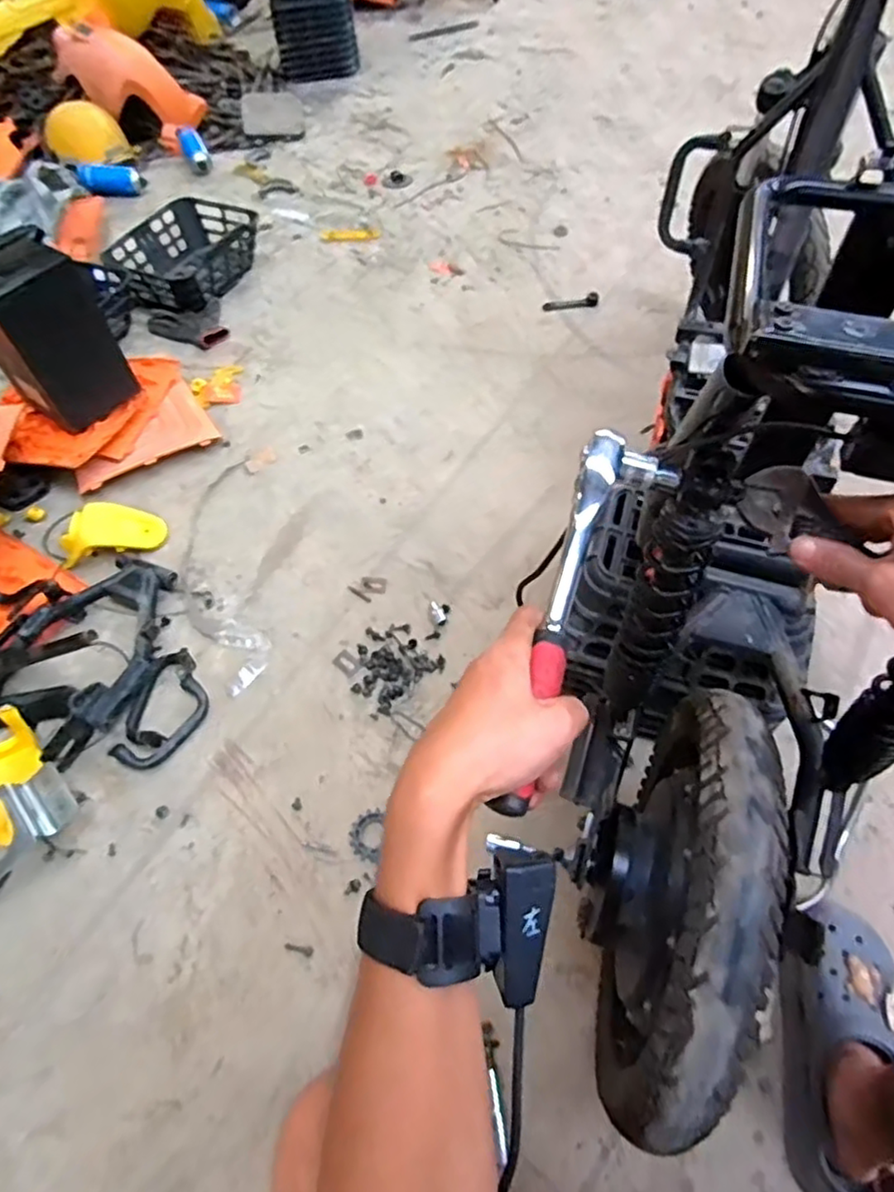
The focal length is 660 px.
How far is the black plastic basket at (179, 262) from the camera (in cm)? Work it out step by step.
Edges: (102, 257), (255, 256)
True span: about 36.6 cm
Span in pixels = sqrt((255 - 102)^2 + (257 - 256)^2) = 153 px
Depth = focal length * true span / span in pixels = 660 * 36.6 / 153 = 157.9 cm
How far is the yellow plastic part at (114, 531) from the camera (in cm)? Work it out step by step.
Edges: (59, 545), (166, 523)
True span: about 18.6 cm
Span in pixels = sqrt((166 - 59)^2 + (545 - 523)^2) = 109 px
Depth = focal length * true span / span in pixels = 660 * 18.6 / 109 = 112.6 cm
